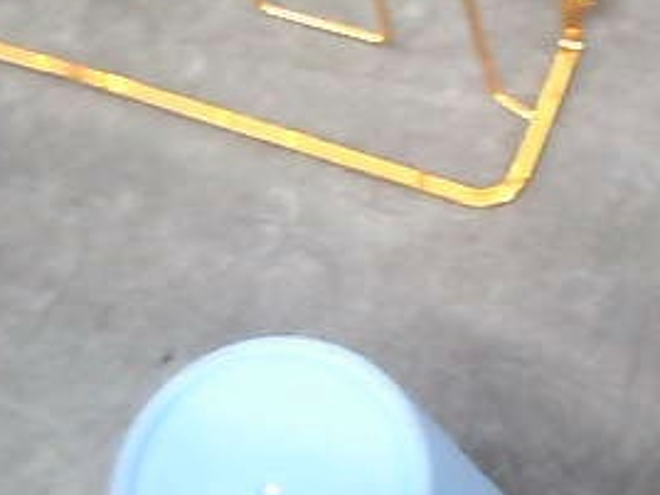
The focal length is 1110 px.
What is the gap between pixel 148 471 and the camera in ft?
0.63

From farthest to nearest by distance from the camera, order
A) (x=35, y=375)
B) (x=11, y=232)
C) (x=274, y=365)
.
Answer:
(x=11, y=232) > (x=35, y=375) > (x=274, y=365)

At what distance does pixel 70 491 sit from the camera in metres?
0.31

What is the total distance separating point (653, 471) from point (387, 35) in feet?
0.53

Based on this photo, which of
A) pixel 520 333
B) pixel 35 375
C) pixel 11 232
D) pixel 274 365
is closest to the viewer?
pixel 274 365

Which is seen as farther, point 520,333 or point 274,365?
point 520,333

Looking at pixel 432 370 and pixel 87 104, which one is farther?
pixel 87 104

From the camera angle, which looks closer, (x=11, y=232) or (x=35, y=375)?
(x=35, y=375)

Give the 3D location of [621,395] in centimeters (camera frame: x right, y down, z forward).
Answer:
(7.9, 4.0, 29.4)

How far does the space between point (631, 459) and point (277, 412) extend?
130 mm

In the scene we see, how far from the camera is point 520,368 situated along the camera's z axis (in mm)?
303

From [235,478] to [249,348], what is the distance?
0.02 meters

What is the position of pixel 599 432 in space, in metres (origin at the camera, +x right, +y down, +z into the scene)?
(0.072, 0.049, 0.290)

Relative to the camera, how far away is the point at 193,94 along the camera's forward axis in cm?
36.9

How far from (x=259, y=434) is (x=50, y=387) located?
0.505ft

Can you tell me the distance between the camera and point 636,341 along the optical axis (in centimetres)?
30.0

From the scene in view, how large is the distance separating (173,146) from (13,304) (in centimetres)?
6.9

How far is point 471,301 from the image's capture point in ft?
1.03

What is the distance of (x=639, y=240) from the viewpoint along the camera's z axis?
31.3cm

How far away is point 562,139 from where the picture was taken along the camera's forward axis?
33.4 cm

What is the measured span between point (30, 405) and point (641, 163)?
7.53 inches

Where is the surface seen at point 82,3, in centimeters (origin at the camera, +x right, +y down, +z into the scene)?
(-8.2, -8.1, 39.5)

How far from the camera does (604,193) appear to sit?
0.32 m
